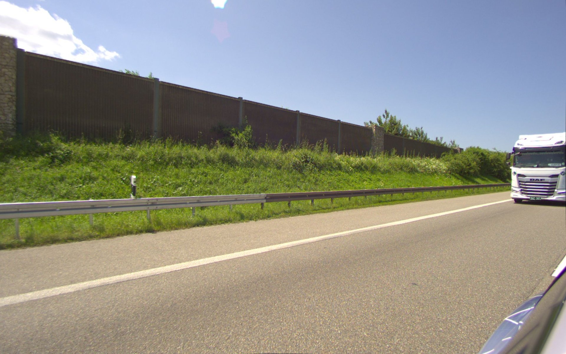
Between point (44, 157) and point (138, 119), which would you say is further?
point (138, 119)

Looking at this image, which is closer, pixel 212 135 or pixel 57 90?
pixel 57 90

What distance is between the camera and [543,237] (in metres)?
7.09

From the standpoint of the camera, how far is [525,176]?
53.5ft

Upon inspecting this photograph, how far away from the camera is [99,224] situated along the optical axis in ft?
23.8

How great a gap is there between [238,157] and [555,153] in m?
18.4

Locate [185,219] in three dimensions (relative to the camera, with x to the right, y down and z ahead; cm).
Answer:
(-267, 126, 832)

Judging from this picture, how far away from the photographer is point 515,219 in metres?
10.0

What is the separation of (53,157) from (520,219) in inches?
643

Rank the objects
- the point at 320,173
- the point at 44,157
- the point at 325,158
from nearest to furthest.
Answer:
the point at 44,157, the point at 320,173, the point at 325,158

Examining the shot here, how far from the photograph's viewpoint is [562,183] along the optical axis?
15175 millimetres

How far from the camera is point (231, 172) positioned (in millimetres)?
14252

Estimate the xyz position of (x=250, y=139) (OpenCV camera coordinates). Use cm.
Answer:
(-171, -196, 1725)

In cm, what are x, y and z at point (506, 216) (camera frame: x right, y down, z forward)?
(831, 150, 1069)

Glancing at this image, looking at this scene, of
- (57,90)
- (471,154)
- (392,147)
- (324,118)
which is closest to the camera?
(57,90)

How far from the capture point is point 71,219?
8140 millimetres

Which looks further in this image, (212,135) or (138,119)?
(212,135)

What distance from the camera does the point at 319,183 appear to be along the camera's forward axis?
17277mm

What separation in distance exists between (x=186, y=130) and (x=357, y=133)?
15.9 meters

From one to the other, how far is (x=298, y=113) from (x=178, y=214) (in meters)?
13.2

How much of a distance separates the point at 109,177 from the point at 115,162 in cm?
80

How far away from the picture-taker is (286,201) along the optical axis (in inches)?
451

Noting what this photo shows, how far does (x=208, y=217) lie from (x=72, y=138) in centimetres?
724
